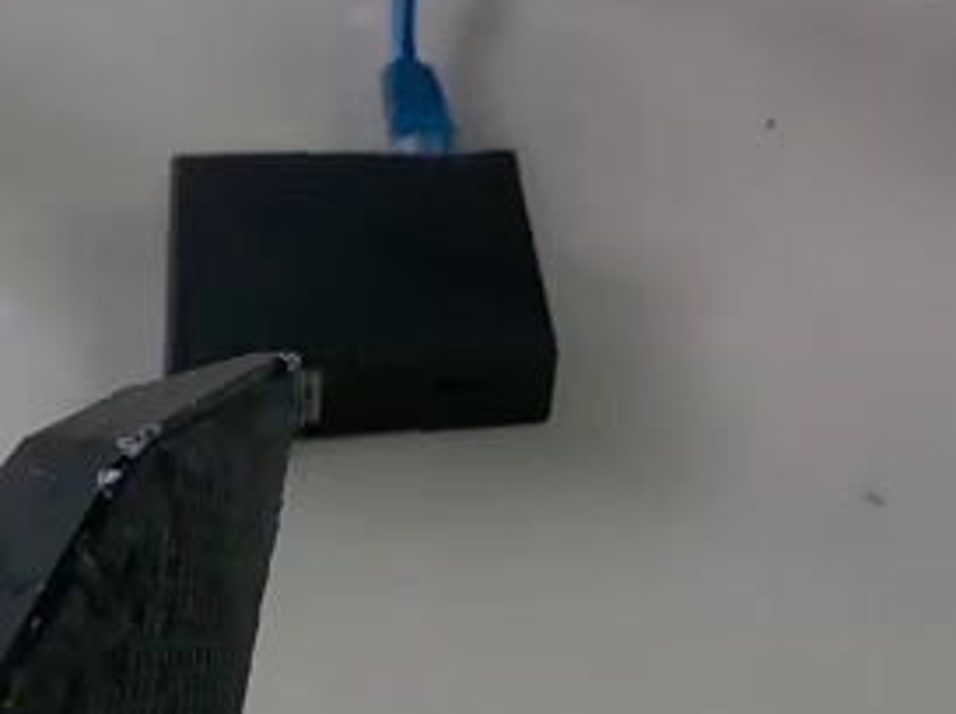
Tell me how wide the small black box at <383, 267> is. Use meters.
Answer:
0.054 meters
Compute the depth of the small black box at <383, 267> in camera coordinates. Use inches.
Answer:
8.1 inches
